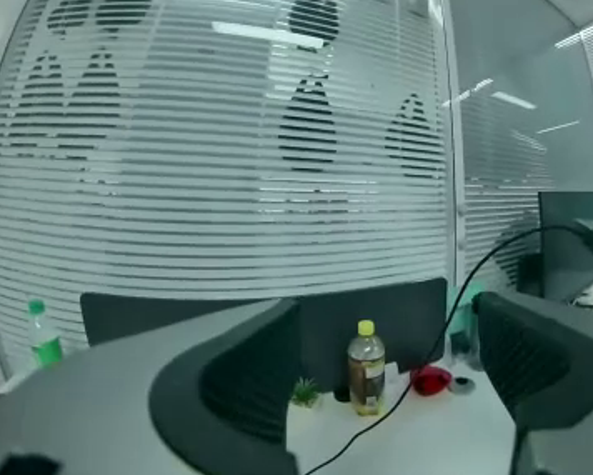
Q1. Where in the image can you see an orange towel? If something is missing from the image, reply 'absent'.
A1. absent

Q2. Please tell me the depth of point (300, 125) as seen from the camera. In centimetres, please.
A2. 54.3 cm.

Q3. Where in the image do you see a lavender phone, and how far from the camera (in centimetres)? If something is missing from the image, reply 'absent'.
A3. absent

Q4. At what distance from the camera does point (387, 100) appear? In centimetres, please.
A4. 54.6 cm.

